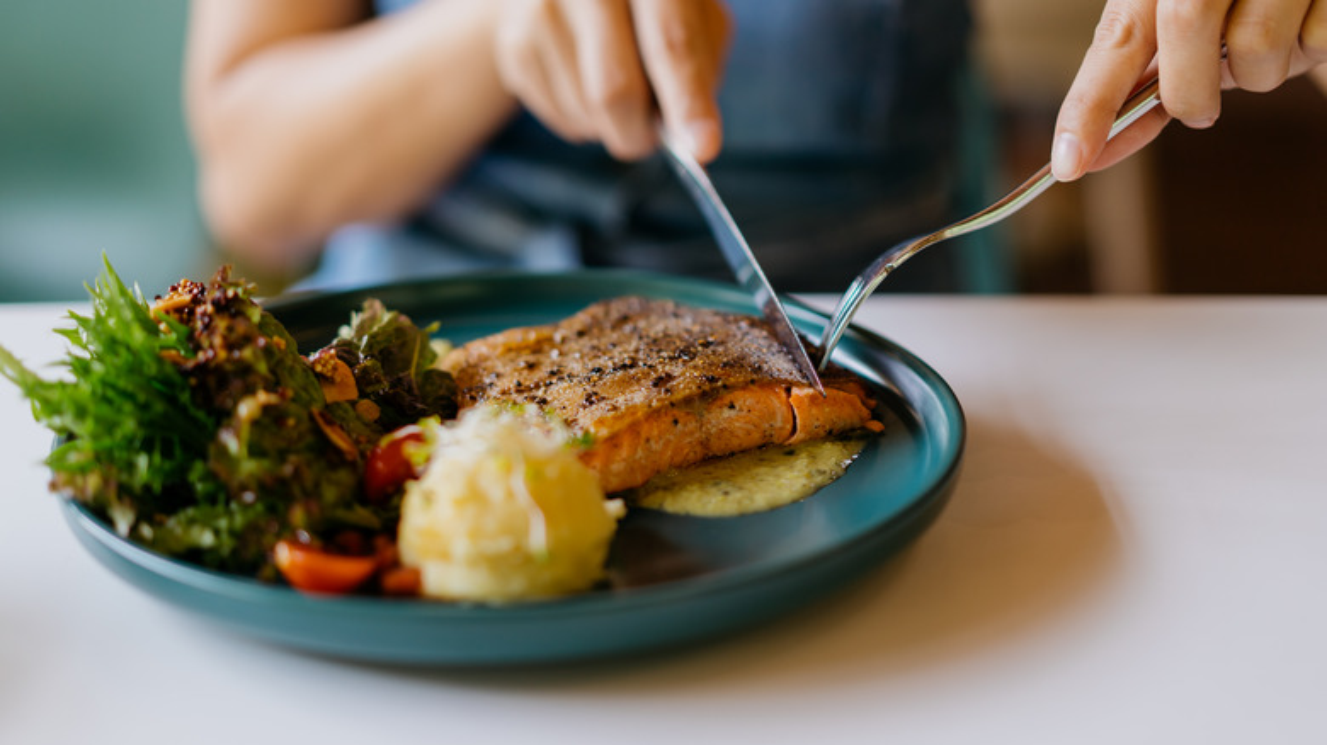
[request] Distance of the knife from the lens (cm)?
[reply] Approx. 63.0 cm.
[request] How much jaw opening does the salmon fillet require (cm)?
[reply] Approx. 5.7 cm.
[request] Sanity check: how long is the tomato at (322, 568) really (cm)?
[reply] Approx. 2.5 cm.
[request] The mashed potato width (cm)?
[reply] Approx. 5.4 cm.
